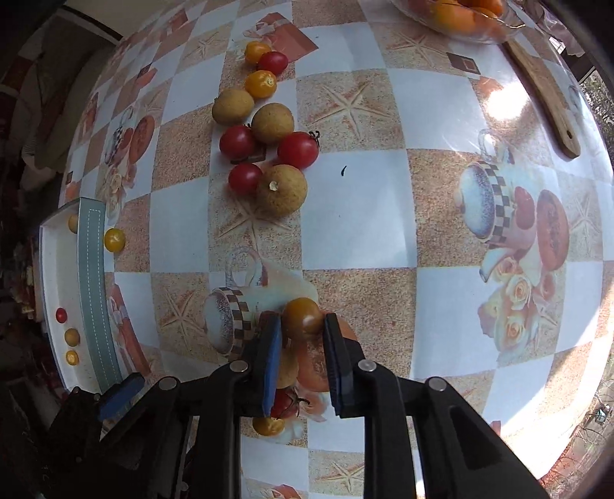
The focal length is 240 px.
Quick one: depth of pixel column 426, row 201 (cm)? 11.1 centimetres
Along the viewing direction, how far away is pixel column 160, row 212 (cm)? 15.9 centimetres
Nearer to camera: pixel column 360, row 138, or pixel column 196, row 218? pixel column 360, row 138
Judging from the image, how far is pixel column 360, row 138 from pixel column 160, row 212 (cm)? 15.3 centimetres
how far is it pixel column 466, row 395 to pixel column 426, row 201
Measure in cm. 12.4 centimetres
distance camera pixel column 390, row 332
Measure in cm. 11.9 centimetres
